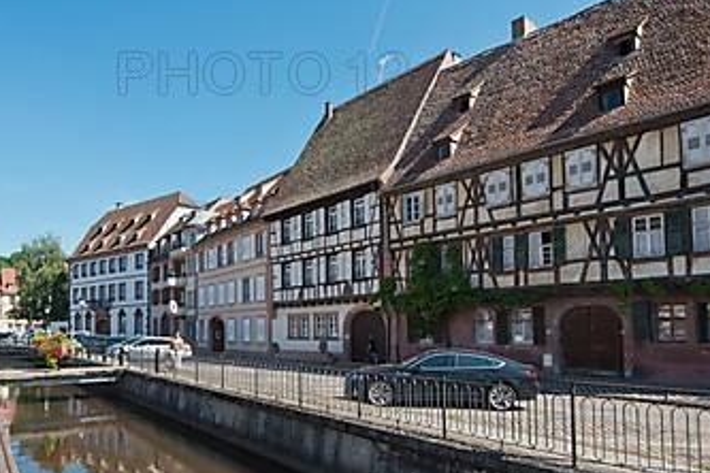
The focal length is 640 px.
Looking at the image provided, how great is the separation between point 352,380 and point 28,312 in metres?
66.7

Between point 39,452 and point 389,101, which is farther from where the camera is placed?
point 389,101

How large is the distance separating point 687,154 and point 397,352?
12.6 metres

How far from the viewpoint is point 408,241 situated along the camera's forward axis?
86.0ft

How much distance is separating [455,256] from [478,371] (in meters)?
10.9

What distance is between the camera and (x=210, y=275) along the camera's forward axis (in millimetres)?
41621

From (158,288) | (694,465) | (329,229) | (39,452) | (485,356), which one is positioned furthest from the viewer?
(158,288)

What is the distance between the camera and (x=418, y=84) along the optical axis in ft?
103

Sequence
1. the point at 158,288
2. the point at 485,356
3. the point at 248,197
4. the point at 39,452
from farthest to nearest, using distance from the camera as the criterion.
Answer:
the point at 158,288
the point at 248,197
the point at 39,452
the point at 485,356

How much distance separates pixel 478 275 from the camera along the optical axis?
23.5m

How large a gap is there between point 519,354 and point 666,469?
48.8ft

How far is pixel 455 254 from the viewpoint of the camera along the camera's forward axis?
79.8 ft

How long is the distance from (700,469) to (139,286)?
50.8 metres

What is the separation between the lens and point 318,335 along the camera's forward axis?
3060 cm

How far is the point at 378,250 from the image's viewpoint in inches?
1083

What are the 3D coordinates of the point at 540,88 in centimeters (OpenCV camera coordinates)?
(670, -529, 2439)

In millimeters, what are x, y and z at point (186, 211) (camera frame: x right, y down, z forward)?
(-14327, -1976, 54310)

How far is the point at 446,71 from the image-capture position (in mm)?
31093

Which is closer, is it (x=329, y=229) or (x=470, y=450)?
(x=470, y=450)

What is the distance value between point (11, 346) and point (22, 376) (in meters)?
21.9

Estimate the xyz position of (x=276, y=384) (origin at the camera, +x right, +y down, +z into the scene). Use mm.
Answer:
(-2332, 4370, 18448)

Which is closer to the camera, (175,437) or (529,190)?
(175,437)

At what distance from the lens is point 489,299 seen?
22.7 metres
